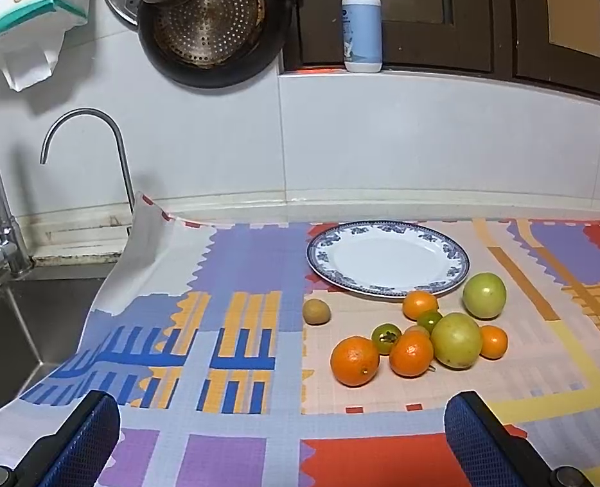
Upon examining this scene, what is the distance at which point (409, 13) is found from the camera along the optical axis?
1.885 ft

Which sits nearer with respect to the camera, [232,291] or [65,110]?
[232,291]

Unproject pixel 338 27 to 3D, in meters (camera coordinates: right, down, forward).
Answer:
(0.066, -0.357, 0.579)

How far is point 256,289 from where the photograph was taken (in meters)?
0.476

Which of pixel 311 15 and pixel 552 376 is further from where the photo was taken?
pixel 311 15

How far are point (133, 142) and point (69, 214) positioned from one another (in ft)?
0.658

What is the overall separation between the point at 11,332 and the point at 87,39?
50.2 centimetres

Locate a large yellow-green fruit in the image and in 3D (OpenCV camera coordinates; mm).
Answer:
(456,339), at (137, 81, 318)

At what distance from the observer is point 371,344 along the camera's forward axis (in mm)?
319

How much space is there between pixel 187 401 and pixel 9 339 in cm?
42.9

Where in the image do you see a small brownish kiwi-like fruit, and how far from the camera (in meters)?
[317,312], 0.400 meters

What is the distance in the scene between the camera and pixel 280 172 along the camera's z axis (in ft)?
2.036

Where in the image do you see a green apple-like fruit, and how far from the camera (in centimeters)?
[484, 296], 38.2 centimeters

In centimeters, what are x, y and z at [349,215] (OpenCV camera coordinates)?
(7.9, -4.5, 63.0)

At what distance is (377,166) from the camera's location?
61.1 cm

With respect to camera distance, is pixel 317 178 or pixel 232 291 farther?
pixel 317 178

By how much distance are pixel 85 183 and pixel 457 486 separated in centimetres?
69.9

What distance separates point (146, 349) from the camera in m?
0.373

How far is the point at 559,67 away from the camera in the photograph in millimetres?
570

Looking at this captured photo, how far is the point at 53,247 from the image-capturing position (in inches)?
25.48
